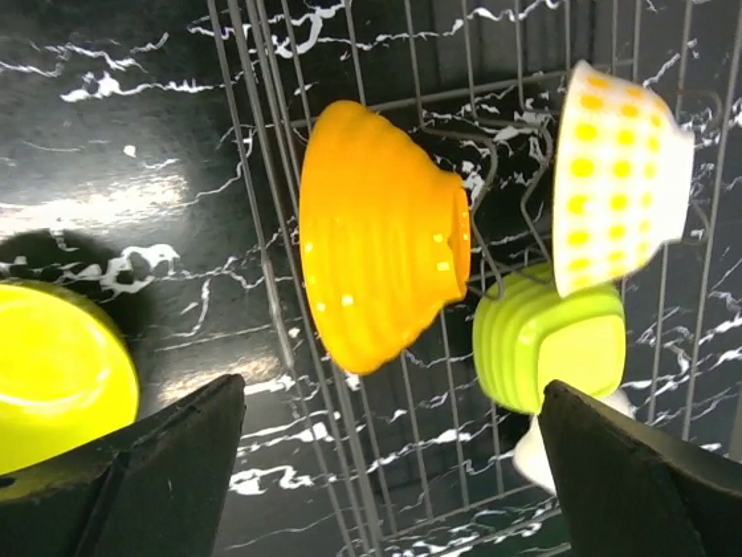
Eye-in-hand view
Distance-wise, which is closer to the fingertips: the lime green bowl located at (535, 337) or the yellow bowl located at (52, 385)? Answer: lime green bowl
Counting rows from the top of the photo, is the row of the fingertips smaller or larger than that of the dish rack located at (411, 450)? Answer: smaller
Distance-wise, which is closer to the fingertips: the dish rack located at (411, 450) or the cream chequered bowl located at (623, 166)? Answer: cream chequered bowl
